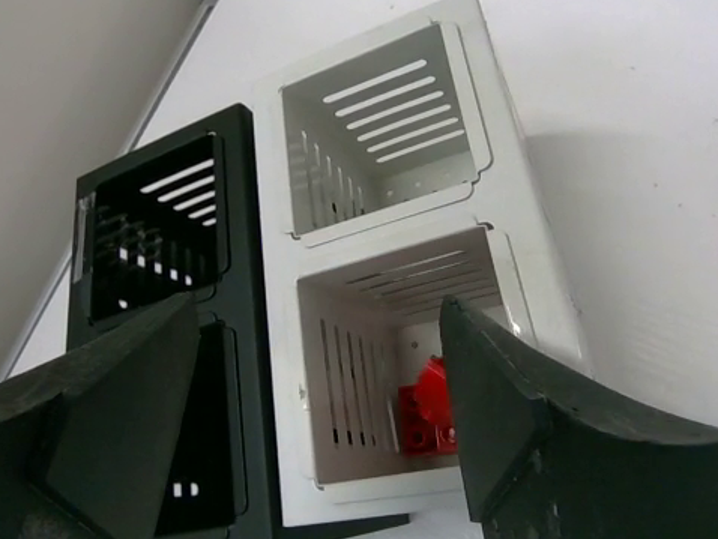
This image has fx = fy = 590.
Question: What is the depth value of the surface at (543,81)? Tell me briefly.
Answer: Looking through the camera, the surface at (543,81) is about 13.8 in away.

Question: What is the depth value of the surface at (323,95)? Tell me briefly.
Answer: Looking through the camera, the surface at (323,95) is about 10.5 in away.

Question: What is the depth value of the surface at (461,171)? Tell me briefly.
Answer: Looking through the camera, the surface at (461,171) is about 12.9 in away.

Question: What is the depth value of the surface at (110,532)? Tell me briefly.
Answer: Looking through the camera, the surface at (110,532) is about 3.8 in away.

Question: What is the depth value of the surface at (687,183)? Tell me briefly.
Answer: Looking through the camera, the surface at (687,183) is about 11.9 in away.

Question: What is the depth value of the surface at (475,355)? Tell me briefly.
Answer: Looking through the camera, the surface at (475,355) is about 4.4 in away.

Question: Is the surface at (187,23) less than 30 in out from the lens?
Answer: yes

